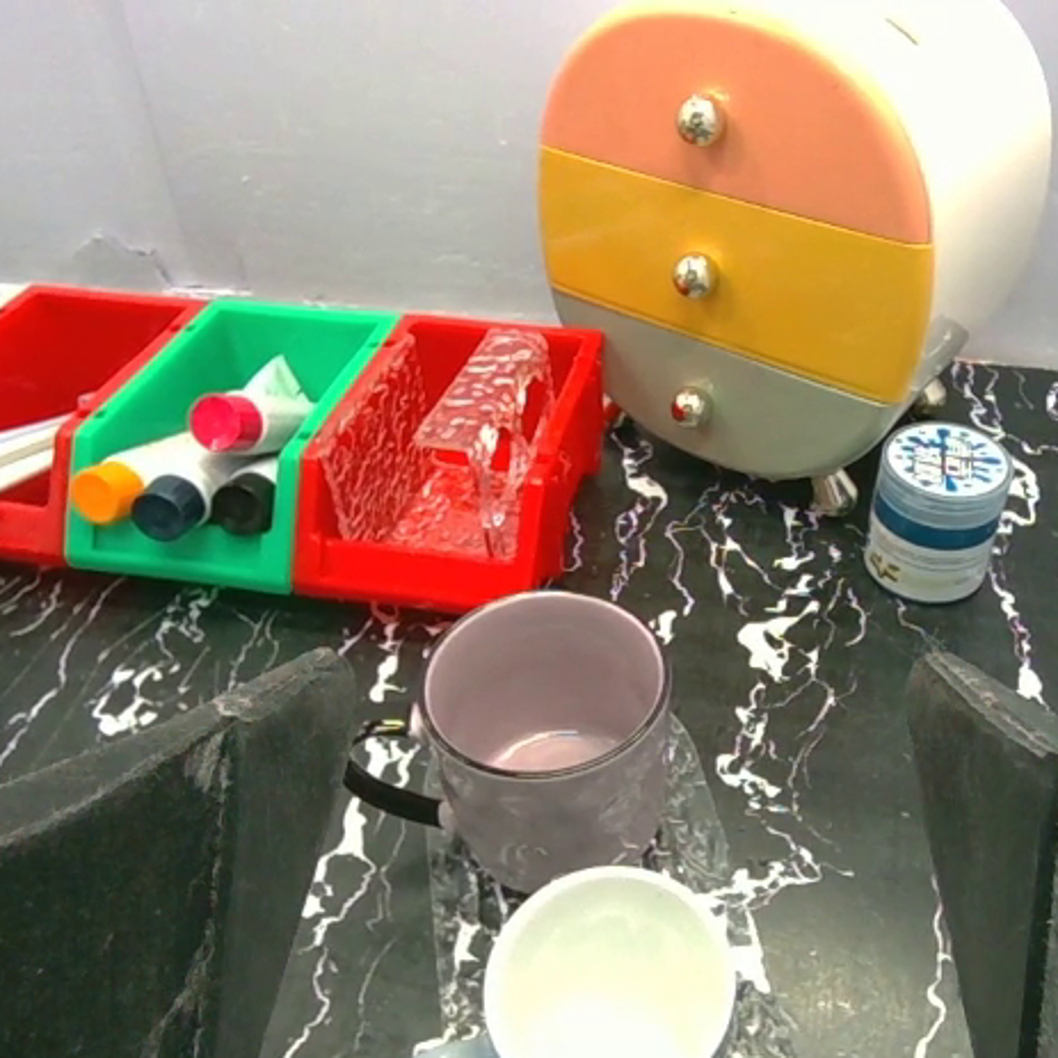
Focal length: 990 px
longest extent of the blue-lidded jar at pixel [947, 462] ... 8.9 centimetres
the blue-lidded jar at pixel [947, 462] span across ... 6.1 centimetres
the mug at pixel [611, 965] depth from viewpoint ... 28.6 centimetres
